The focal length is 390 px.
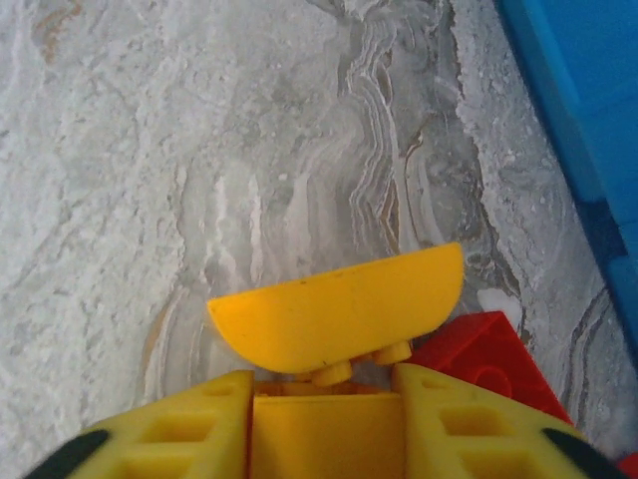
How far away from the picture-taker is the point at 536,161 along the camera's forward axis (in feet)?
0.531

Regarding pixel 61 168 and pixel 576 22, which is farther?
pixel 576 22

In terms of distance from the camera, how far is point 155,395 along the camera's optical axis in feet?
0.319

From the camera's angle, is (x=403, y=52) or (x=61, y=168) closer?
(x=61, y=168)

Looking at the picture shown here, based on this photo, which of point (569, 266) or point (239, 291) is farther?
point (569, 266)

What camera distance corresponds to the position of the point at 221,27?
0.130 meters

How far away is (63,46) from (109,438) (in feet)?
0.356

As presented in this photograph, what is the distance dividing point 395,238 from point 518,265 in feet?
0.171

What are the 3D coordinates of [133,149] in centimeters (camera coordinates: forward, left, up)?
(11.0, 5.3, 2.6)

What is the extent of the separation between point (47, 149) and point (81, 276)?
3.6cm

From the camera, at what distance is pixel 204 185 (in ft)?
0.376

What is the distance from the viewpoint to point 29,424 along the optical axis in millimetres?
88

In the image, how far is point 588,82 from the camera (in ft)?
0.443

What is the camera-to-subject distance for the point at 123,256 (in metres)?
0.103

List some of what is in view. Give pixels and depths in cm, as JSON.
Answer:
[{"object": "red lego", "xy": [478, 360], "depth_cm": 10.7}, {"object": "yellow lego", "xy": [339, 314], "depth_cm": 7.7}]

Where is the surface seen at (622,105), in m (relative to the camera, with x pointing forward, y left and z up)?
(0.127, -0.099, 0.044)

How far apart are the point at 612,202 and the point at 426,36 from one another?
0.095 meters

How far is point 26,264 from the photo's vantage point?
0.313ft
